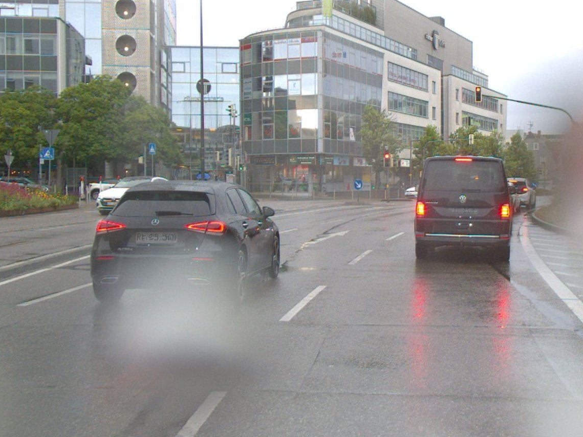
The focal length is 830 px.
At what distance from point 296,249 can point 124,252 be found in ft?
27.6

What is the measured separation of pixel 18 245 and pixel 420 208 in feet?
28.1

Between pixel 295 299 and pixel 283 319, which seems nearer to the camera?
pixel 283 319

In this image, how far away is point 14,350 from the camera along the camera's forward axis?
761 cm

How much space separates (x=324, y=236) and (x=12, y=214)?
13.2m

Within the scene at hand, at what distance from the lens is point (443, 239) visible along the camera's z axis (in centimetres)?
1523

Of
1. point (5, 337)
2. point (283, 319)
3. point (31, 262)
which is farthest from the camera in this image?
point (31, 262)

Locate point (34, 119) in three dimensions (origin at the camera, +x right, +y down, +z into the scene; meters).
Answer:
(-23.14, -8.59, 76.98)

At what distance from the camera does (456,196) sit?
49.9ft

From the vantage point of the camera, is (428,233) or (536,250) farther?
(536,250)

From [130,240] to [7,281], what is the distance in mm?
3508

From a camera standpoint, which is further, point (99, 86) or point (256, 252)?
point (99, 86)

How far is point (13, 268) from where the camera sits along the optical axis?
1394 centimetres

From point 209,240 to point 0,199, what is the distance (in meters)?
22.2

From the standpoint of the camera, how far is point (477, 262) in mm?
15087

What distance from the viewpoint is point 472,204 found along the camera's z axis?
15.1 metres

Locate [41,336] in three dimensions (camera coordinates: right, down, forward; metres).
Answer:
(-2.44, 1.10, 8.46)

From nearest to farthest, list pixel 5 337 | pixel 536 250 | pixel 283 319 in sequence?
pixel 5 337 < pixel 283 319 < pixel 536 250

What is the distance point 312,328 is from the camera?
27.5 feet

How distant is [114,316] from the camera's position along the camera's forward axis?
9.38 meters

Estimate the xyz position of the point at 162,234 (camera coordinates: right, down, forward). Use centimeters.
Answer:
(-143, 16, 939)

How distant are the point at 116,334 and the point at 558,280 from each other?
6.81 metres

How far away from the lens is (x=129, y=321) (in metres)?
9.22
